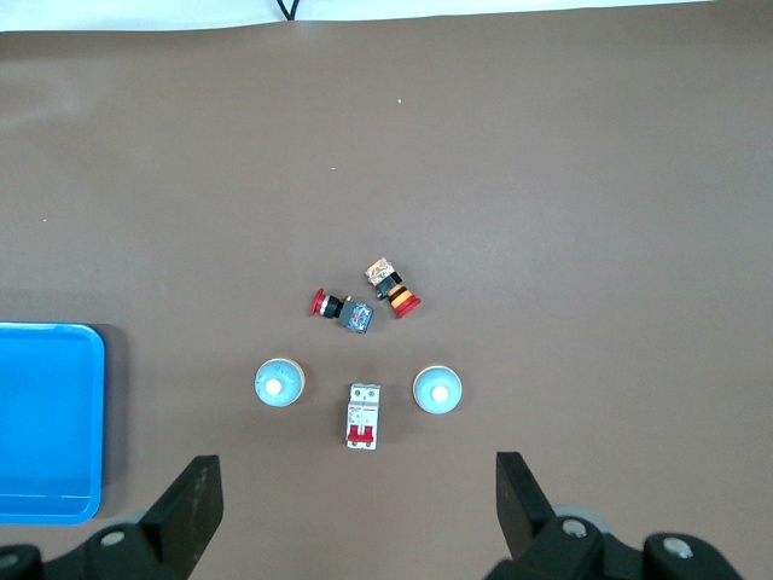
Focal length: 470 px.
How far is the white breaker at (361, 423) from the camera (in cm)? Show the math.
Physical size ~ 7.7 cm
Opposite edges: (360, 449), (364, 385)
Apparent size = sqrt((364 - 360)**2 + (449 - 385)**2) = 64 px
Distance = focal length * physical size / apparent size = 470 * 7.7 / 64 = 56.5 cm
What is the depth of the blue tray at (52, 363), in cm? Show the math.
Physical size ~ 25.9 cm
Opposite edges: (52, 324), (52, 523)
Apparent size = 523 - 324 = 199 px
Distance = focal length * physical size / apparent size = 470 * 25.9 / 199 = 61.2 cm
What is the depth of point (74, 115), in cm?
64.1
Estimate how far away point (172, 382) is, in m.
0.63
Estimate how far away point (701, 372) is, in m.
0.62
